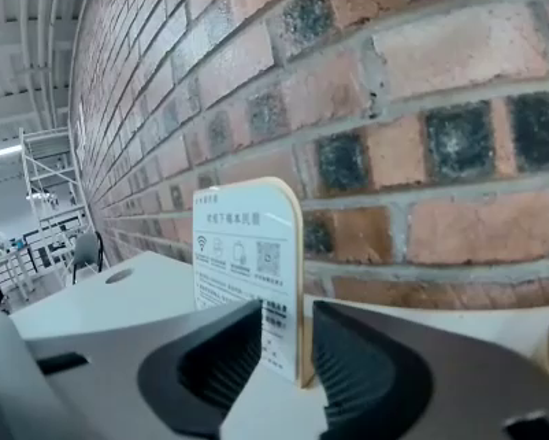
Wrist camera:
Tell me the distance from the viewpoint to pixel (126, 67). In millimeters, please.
About 347 millimeters.
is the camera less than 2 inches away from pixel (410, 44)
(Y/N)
N
